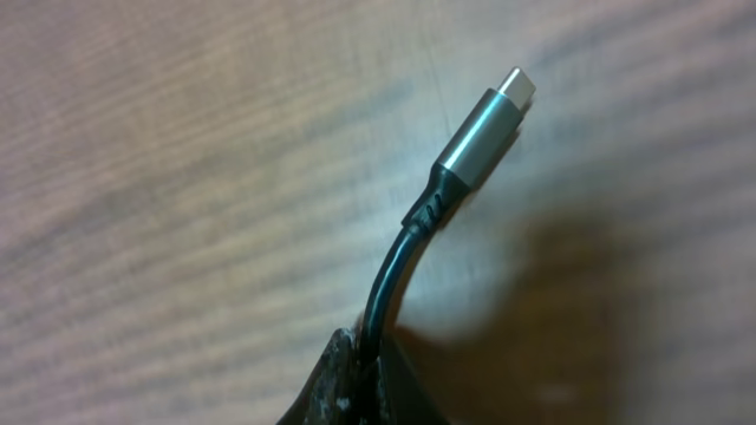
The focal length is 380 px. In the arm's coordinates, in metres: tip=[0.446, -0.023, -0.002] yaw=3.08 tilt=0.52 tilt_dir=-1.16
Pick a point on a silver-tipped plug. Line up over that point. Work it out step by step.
Silver-tipped plug: pixel (481, 141)
Going straight down, the gripper lands at: (381, 341)
Error right in the picture ≈ 0.026 m
Error up in the picture ≈ 0.051 m
Picture right, in the arm's axes = (cos(yaw), sin(yaw)) = (cos(3.08), sin(3.08)) = (-0.998, 0.062)
Picture up, in the arm's axes = (-sin(yaw), cos(yaw)) = (-0.062, -0.998)
Move = error right · picture right + error up · picture up = 0.026 · (-0.998, 0.062) + 0.051 · (-0.062, -0.998) = (-0.029, -0.049) m
Target = tip + move = (0.446, -0.023) + (-0.029, -0.049) = (0.417, -0.072) m
Distance to move = √((-0.029)² + (-0.049)²) = 0.057 m
Lined up to begin with (within 0.02 m)? 0.057 ≥ 0.02, so no
